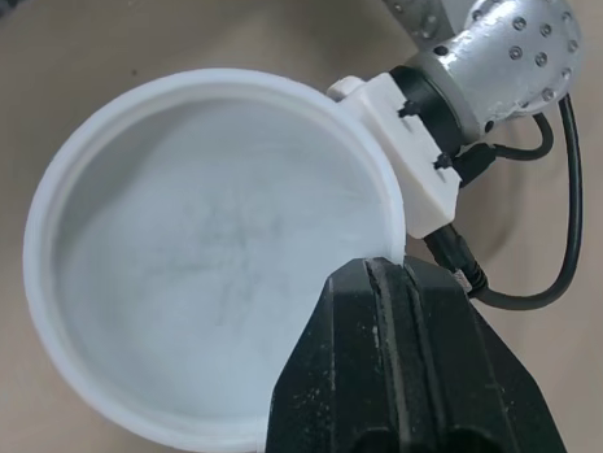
Q: Give me the depth of the point at 527,382. Answer in centimeters.
A: 6.3
Q: What is the Euclidean distance between the point at 519,396 and the point at 240,379 in centimeters?
A: 6.0
Q: The point at 520,231 or the point at 519,396, which one's closer?
A: point at 519,396
